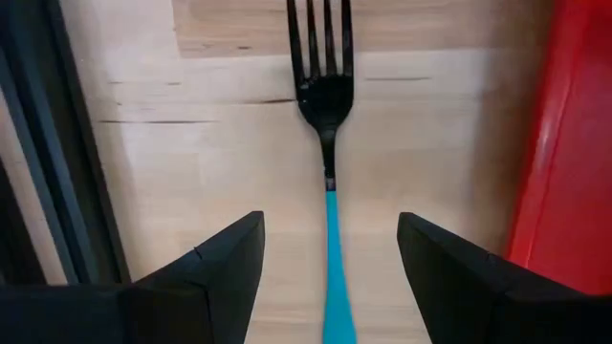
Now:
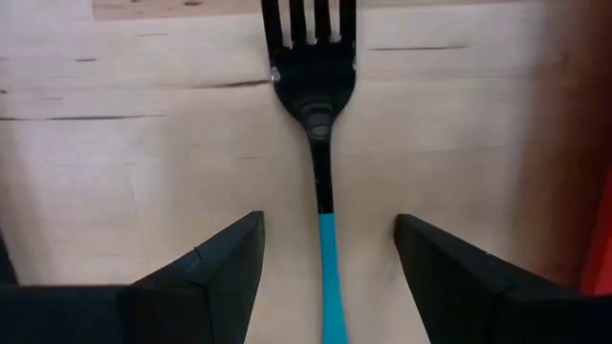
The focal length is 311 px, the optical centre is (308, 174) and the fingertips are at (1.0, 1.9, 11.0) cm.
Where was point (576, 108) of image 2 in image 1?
[510, 123]
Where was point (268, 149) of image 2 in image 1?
[292, 147]
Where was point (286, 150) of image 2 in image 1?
[304, 147]
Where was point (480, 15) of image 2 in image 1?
[440, 57]
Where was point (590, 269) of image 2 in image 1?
[518, 239]
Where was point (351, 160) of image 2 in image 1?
[350, 155]
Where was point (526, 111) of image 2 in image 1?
[474, 124]
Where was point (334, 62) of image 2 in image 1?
[338, 88]
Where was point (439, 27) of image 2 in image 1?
[411, 65]
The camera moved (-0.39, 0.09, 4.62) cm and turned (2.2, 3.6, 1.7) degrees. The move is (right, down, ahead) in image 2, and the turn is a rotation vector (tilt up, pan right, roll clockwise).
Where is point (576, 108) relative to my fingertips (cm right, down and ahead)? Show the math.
Same point in image 1: (510, 123)
Lens distortion: small
Corrected for the turn = (510, 123) rotated by (-2.2, -3.6, -1.7) degrees = (481, 131)
Disparity in x = 481 − 576 = -95 px
Pixels from centre = 481 − 308 = 173 px
Depth = (focal length × move right − pixels from centre × move ahead) / disparity = (311 × (-0.39) − 173 × 4.62) / (-95) = (-121.29 − 799.26) / (-95) = -920.55 / (-95) = 9.7 cm
Right of the camera ≈ 8.5 cm
Down from the camera ≈ -2.1 cm
From the fingertips = (right, down, depth) − fingertips = (8.5, -2.1, 9.7) − (1.0, 1.9, 11.0) = (7.5, -4.0, -1.3) cm
Is that point where the fingertips would close? no
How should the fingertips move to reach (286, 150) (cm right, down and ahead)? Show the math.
Same point in image 1: (304, 147)
Lens distortion: small
Corrected for the turn = (304, 147) rotated by (-2.2, -3.6, -1.7) degrees = (284, 159)
Disparity in y = 159 − 150 = 9 px, too small to triangulate
Depth ≈ 10.5 cm
Right of the camera = (x − centre x) × depth / focal length = (286 − 308) × 10.5 / 311 = -0.7 cm
Down from the camera = (y − centre y) × depth / focal length = (150 − 174) × 10.5 / 311 = -0.8 cm
From the fingertips = (right, down, depth) − fingertips = (-0.7, -0.8, 10.5) − (1.0, 1.9, 11.0) = (-1.7, -2.7, -0.5) cm
Is that point where the fingertips would close? no
